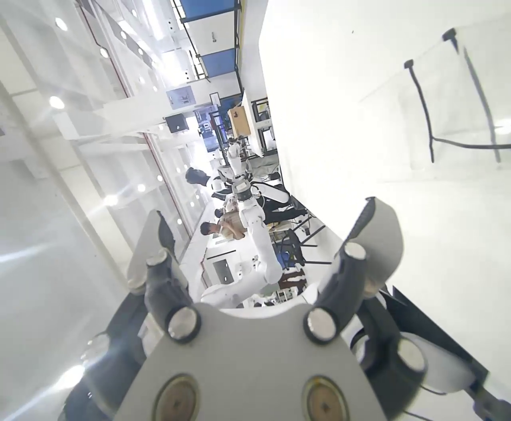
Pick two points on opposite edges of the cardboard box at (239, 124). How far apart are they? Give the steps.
Real span ≈ 27.4 cm
Endpoints: (235, 107), (243, 135)
Span in the image = sqrt((243 - 235)^2 + (135 - 107)^2) = 29 px
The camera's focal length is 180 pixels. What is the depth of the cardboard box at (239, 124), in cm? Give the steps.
Depth = focal length * real span / span in the image = 180 * 27.4 / 29 = 170.1 cm
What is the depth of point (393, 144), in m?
0.216
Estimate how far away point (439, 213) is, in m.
0.183
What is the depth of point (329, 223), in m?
0.474
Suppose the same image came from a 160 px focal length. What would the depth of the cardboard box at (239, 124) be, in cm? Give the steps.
Depth = focal length * real span / span in the image = 160 * 27.4 / 29 = 151.2 cm
